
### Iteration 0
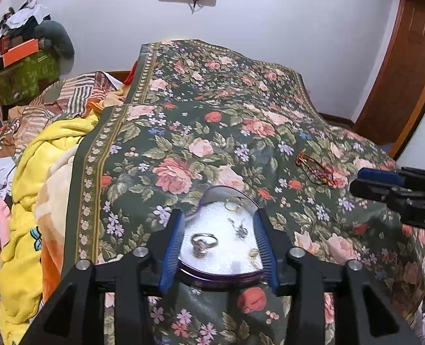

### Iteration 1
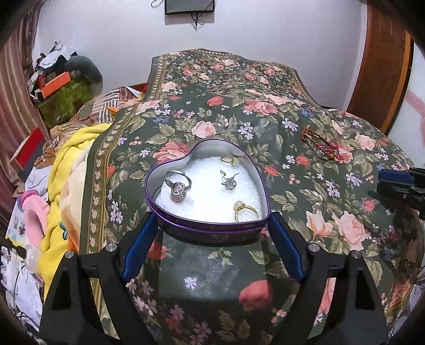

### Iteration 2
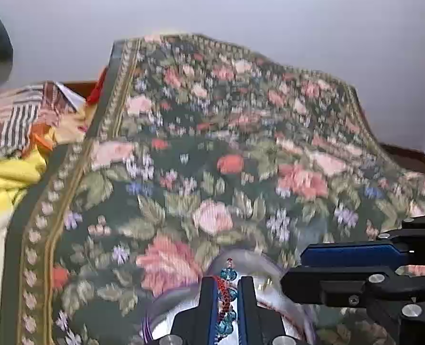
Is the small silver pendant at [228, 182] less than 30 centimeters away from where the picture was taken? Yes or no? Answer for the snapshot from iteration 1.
yes
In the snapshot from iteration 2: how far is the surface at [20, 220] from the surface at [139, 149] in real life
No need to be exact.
15 centimeters
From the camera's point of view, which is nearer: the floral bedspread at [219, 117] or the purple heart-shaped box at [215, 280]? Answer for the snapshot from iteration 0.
the purple heart-shaped box
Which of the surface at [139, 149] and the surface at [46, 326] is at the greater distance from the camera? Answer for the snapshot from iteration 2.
the surface at [139, 149]
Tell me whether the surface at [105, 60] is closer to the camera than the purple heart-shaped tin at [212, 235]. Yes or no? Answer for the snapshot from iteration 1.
no
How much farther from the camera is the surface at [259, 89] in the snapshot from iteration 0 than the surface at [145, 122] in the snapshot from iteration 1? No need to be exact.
45 centimeters
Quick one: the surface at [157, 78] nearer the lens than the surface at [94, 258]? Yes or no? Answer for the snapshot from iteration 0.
no
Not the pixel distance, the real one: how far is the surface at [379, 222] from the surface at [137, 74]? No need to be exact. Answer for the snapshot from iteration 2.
54 centimeters
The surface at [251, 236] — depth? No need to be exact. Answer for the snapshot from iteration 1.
12 centimeters
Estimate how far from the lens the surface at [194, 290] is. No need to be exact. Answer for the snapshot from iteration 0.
15 centimeters
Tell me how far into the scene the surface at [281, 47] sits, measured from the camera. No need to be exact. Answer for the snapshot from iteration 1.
114 centimeters
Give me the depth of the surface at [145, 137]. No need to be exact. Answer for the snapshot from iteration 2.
35 centimeters
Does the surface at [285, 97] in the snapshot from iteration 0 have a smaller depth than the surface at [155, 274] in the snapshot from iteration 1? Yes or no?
no
